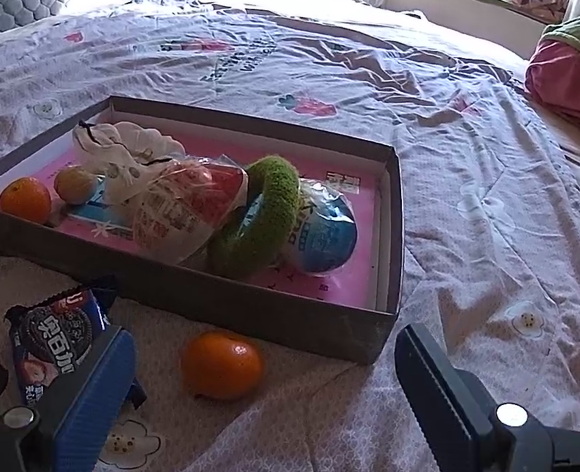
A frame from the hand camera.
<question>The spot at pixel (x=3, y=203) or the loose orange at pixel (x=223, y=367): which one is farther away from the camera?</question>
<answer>Of the two, the spot at pixel (x=3, y=203) and the loose orange at pixel (x=223, y=367), the farther is the spot at pixel (x=3, y=203).</answer>
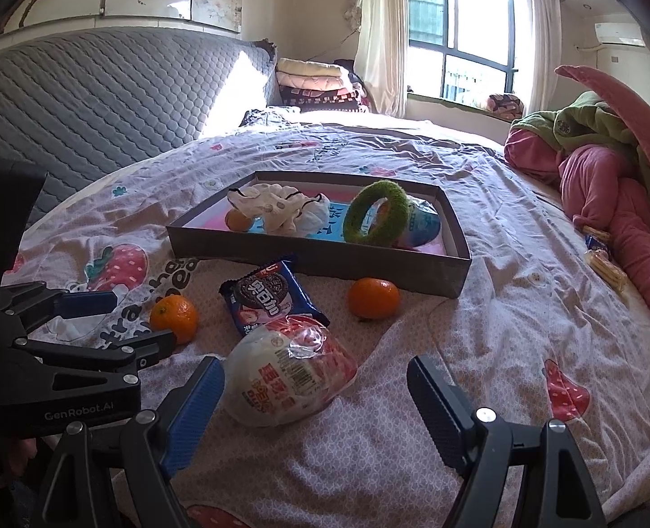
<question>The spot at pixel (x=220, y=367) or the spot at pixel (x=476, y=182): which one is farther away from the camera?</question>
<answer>Of the two, the spot at pixel (x=220, y=367) and the spot at pixel (x=476, y=182), the farther is the spot at pixel (x=476, y=182).</answer>
